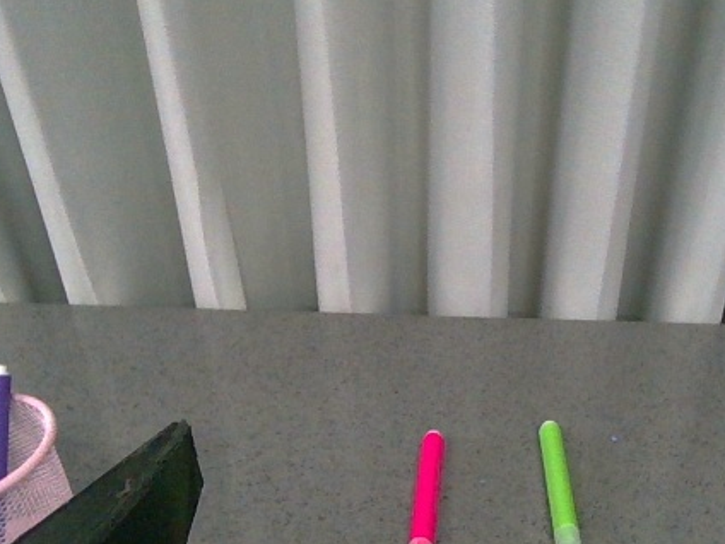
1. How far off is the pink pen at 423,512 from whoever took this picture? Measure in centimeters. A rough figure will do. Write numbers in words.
forty-two centimetres
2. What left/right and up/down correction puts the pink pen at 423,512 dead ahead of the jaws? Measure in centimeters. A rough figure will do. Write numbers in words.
left: zero centimetres; down: twenty-six centimetres
